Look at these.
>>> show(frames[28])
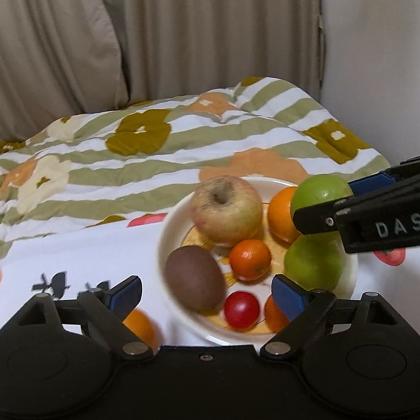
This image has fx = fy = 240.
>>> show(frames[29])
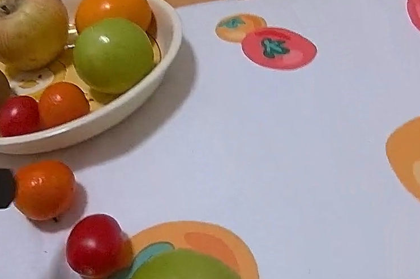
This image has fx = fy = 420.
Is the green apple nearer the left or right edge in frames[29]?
left
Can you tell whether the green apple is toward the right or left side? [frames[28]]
right
